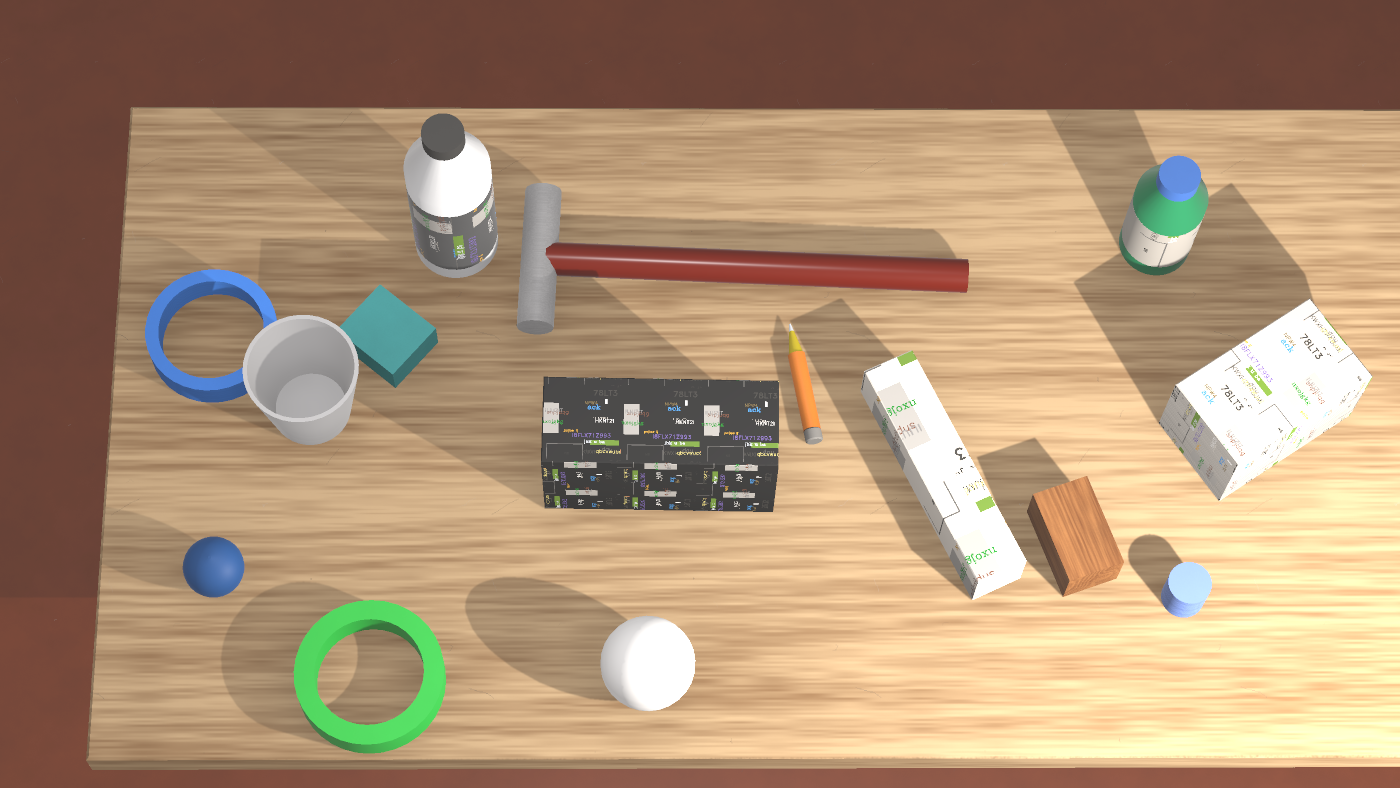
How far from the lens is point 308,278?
225.5 cm

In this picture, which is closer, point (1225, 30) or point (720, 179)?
point (720, 179)

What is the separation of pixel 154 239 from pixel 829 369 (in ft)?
1.665

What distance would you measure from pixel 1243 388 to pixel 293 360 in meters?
0.676

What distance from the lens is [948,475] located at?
216.3 cm

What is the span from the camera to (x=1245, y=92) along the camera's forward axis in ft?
9.915

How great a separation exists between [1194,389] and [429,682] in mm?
572

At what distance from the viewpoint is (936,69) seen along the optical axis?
3025 mm

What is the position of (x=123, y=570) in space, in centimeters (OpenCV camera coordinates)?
(-40.8, 12.5, 216.9)

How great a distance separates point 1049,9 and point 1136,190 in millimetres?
882

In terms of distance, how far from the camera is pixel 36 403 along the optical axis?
287.7 cm

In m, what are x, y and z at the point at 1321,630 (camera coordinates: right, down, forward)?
(0.440, 0.167, 2.169)

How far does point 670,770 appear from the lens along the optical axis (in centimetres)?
275.8

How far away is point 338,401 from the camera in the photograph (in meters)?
2.215

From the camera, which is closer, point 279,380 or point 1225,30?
point 279,380

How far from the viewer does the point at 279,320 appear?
2158mm
